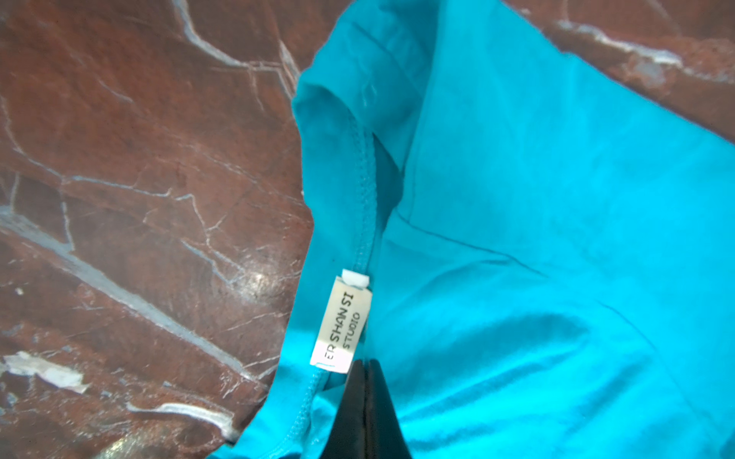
Operator question: how far should I jog the arm left/right and up/down to center on the pale neck label at (348, 306)? A rough figure will do. Reply in plain English.
=> It needs 0.01 m to the left and 0.02 m up.
The cloth at (526, 203) — how much sideways and how much up or down to line up? A rough figure will do. Reply in plain English.
=> Slide 0.06 m to the right and 0.06 m up.
What forward advance puts the fingertips level with the cloth at (526, 203)? A rough figure will do. Reply in plain English.
=> It's 0.02 m.
